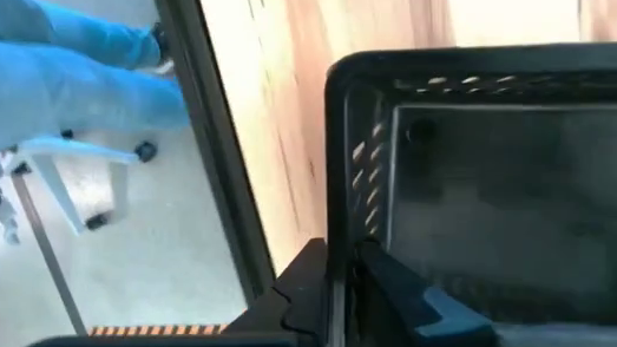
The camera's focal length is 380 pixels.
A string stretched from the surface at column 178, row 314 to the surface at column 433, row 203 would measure 138.7 cm.
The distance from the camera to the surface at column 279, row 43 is 15.7 cm.
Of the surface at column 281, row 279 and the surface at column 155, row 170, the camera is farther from the surface at column 155, row 170.
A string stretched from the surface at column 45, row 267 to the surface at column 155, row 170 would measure 77.4 cm.
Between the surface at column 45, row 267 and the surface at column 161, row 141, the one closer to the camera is the surface at column 161, row 141.
